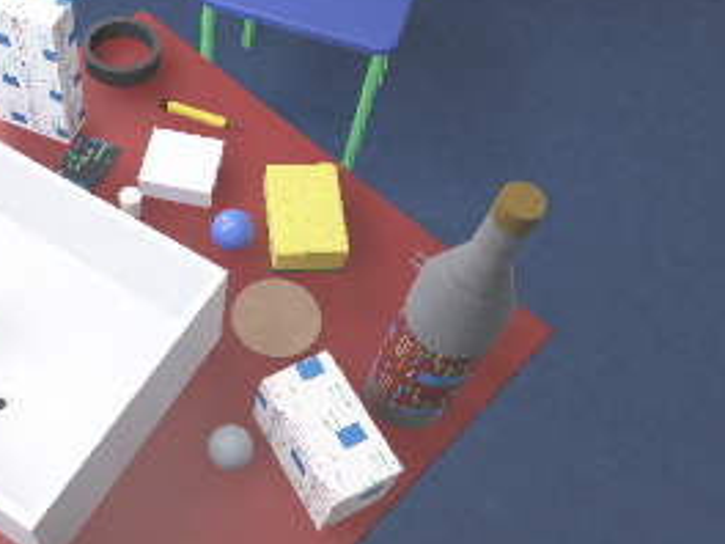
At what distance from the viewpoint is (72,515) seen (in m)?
0.617

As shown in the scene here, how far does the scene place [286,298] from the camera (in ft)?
2.685

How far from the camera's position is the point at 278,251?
80.5 centimetres

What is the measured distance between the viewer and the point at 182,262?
693 millimetres

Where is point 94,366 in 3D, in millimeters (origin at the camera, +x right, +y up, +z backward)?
(-251, -89, -736)

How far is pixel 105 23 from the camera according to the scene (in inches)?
37.31

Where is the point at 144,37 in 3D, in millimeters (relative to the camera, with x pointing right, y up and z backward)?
(-265, 285, -966)

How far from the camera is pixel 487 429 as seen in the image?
181.6cm

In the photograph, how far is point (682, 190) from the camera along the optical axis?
2.310 meters

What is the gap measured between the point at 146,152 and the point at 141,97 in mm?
109

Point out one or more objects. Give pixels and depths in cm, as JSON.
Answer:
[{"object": "box", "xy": [182, 168], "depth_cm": 85.1}]

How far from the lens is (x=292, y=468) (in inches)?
27.64
